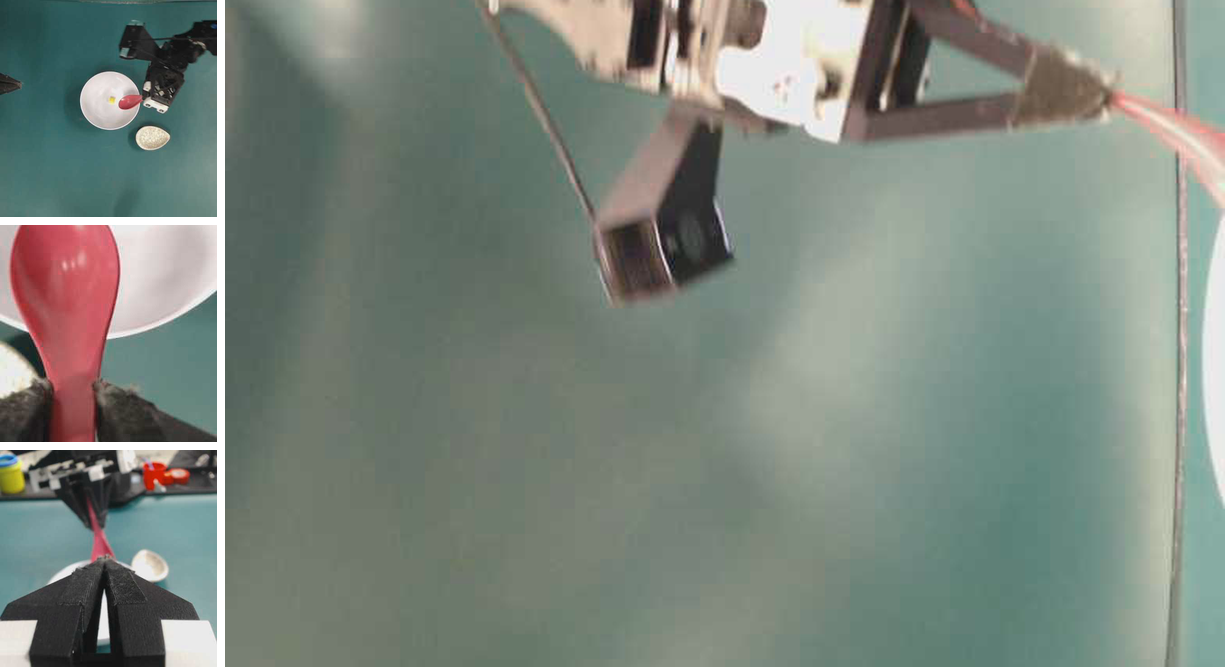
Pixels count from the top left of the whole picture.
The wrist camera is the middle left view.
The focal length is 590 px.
**Less than 5 inches between the lens and point (191,433)? Answer yes or no.**
Yes

**Tell me the distance from the camera to point (60,411). Tell me briefly.**
Maybe 6.2 inches.

**Which of point (137,243) and point (70,367) is at the front, depth-wise? Tell me briefly.**
Point (70,367), by the look of it.

**How do point (187,356) and point (156,324) compare, which is closer to the camera? Answer in a sentence.**
Point (156,324) sits closer.

**depth of point (137,367)
Answer in a sentence.**
It's roughly 11.5 inches from the lens.

